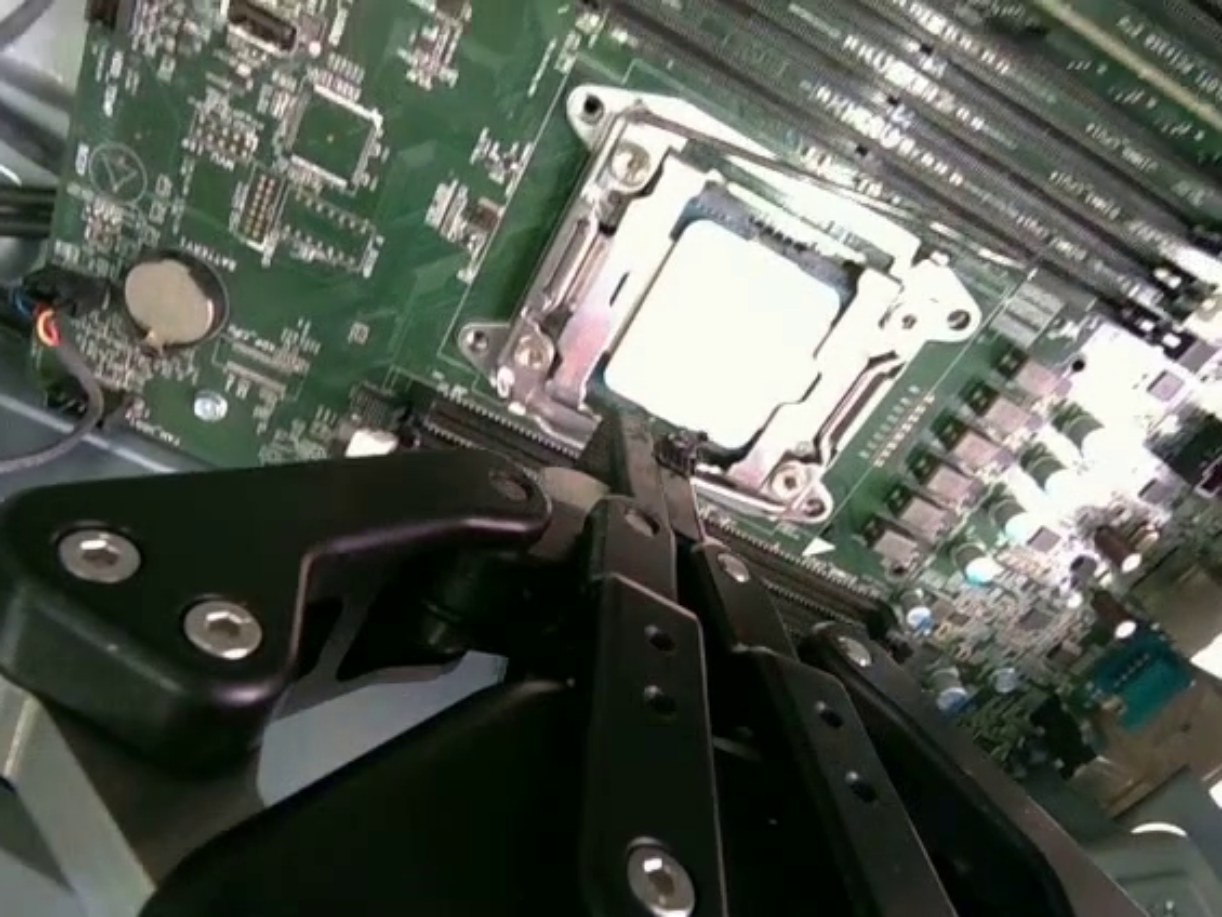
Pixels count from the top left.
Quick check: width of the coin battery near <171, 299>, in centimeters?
2.3 centimeters
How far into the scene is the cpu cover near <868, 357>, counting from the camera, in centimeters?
19.5 centimeters
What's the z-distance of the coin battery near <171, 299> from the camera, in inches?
7.5 inches
